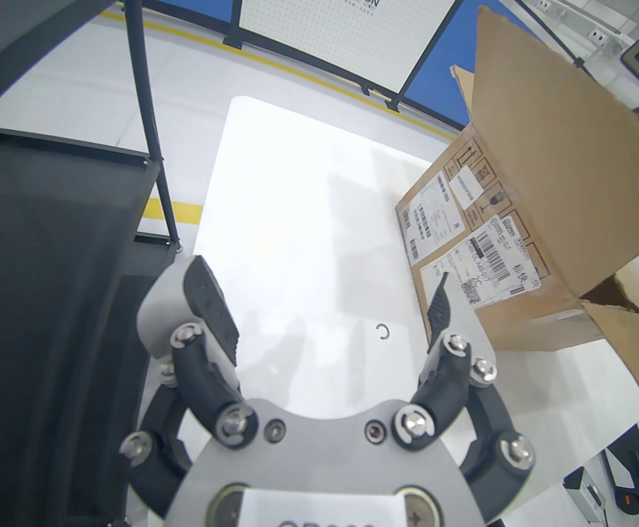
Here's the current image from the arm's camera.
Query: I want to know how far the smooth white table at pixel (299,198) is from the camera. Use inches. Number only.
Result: 13.1
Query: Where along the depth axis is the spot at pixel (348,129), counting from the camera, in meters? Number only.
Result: 1.734
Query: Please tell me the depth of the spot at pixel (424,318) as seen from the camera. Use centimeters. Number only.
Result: 31.2
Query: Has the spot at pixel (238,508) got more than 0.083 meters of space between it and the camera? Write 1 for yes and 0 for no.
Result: 0
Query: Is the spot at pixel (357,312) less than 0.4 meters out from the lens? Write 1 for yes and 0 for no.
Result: 1
